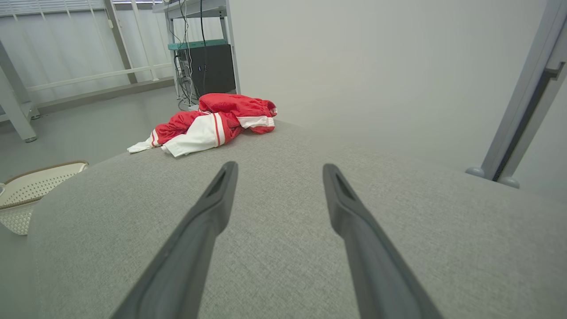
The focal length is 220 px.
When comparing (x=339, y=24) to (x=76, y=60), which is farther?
(x=76, y=60)

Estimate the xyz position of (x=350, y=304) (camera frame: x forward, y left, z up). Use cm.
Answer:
(16.3, -5.3, -11.4)

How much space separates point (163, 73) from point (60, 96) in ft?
3.305

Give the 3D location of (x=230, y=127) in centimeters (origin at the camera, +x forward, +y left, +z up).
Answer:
(44.3, 10.6, 6.0)

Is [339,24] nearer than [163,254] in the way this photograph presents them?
No

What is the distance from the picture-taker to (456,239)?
0.209 meters

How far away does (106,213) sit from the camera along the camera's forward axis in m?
0.280

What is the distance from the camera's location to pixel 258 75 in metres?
0.965

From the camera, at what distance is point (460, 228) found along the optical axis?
22.0 centimetres

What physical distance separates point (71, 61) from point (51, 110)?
0.566 m

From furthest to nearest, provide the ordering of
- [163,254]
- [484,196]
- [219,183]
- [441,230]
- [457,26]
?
[457,26] > [484,196] > [441,230] > [219,183] > [163,254]

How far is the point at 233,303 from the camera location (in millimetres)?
173

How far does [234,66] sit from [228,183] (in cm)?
108.2

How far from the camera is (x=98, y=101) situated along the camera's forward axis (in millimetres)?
2025

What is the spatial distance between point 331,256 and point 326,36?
686mm

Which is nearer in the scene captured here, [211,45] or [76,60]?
[211,45]

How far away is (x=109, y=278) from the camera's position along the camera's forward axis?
203 mm

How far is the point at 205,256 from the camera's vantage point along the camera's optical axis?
69 millimetres

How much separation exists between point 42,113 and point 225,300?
2.659 m

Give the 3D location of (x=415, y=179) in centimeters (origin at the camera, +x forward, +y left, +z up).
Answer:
(30.3, -18.8, -3.3)

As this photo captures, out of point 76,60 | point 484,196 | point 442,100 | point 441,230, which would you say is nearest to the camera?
point 441,230

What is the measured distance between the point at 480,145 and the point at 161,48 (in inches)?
116.25

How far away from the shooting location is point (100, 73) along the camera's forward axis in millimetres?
2186
